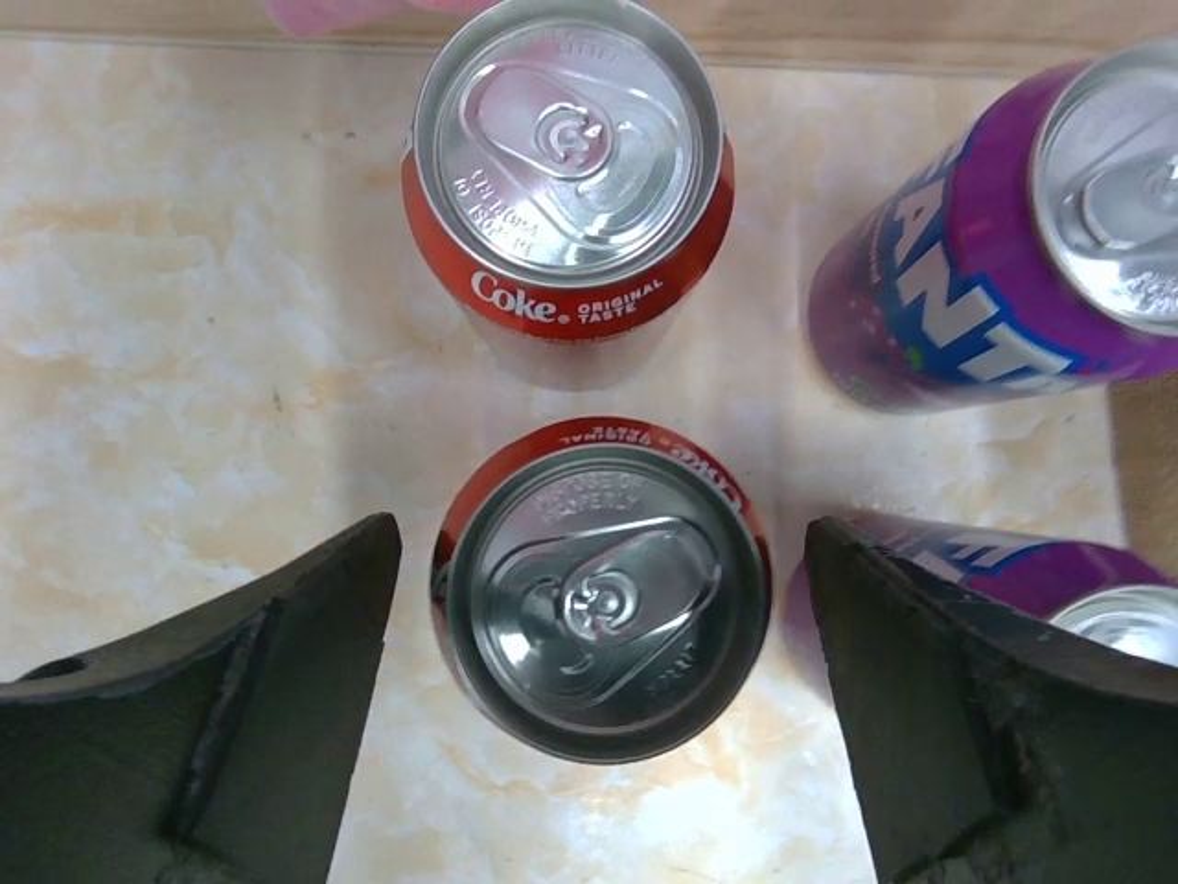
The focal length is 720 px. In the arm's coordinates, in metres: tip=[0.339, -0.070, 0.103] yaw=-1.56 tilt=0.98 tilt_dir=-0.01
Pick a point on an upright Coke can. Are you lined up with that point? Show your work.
Upright Coke can: pixel (604, 590)
Spot straight below the gripper: (602, 535)
Offset right in the image: about 0.000 m
Offset up in the image: about -0.009 m
Image right, in the arm's axes = (cos(yaw), sin(yaw)) = (cos(-1.56), sin(-1.56)) = (0.011, -1.000)
Image up, in the arm's axes = (-sin(yaw), cos(yaw)) = (1.000, 0.011)
Move = offset right * image right + offset up * image up = 0.000 * (0.011, -1.000) + (-0.009) * (1.000, 0.011) = (-0.009, 0.000) m
Goal = tip + move = (0.339, -0.070) + (-0.009, 0.000) = (0.330, -0.070) m
Length of the move = sqrt((-0.009)^2 + 0.000^2) = 0.009 m
Lined up (within 0.02 m)? 0.009 < 0.02, so yes
